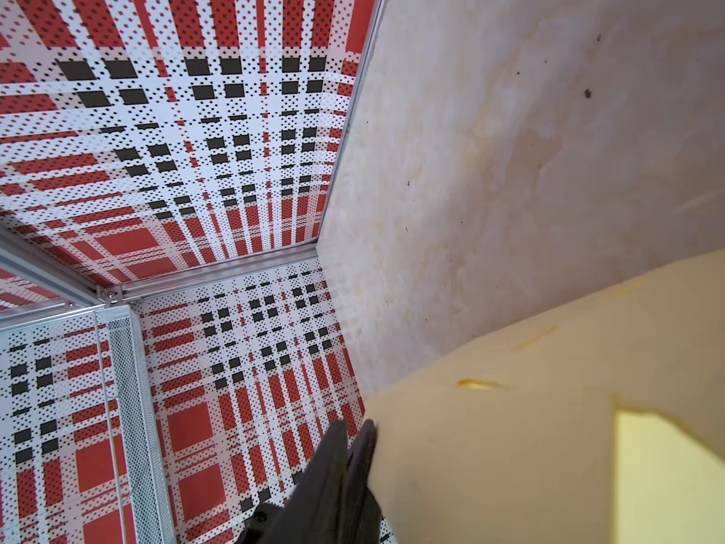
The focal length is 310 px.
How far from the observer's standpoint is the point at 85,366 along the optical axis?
64.0cm

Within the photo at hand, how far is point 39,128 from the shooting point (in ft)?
1.116

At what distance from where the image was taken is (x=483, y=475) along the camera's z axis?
0.080 meters

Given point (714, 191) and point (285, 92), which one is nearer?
point (714, 191)

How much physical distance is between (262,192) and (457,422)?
54.7 cm

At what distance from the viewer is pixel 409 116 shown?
280 millimetres

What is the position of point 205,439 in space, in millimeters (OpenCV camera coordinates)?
(-315, 317, 650)

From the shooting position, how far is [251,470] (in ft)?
2.137

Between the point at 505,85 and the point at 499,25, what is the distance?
3.2cm

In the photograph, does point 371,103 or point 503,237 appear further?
point 371,103

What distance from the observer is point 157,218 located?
0.533 m

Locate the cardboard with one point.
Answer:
(556, 424)

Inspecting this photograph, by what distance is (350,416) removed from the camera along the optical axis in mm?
729

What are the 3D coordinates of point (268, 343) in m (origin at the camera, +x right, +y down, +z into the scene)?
(-0.217, 0.155, 0.737)

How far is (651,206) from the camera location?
0.413 feet

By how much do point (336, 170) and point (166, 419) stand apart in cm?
57.0

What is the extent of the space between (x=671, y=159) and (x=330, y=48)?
1.229 ft

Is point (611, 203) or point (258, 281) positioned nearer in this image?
point (611, 203)
